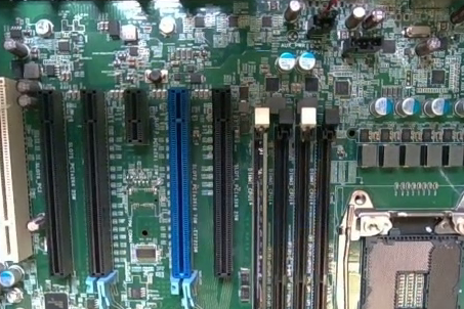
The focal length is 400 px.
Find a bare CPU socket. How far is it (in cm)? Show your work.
Location: (409, 293)
Edge pixels: (361, 288), (458, 293)
Apparent size = sqrt((458 - 361)^2 + (293 - 288)^2) = 97 px
True size: about 5.0 cm
Depth = focal length * true size / apparent size = 400 * 5.0 / 97 = 20.6 cm
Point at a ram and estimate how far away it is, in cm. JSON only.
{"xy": [260, 258], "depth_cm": 20.3}
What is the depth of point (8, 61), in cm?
19.3
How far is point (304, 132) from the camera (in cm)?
18.4
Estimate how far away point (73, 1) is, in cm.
18.9
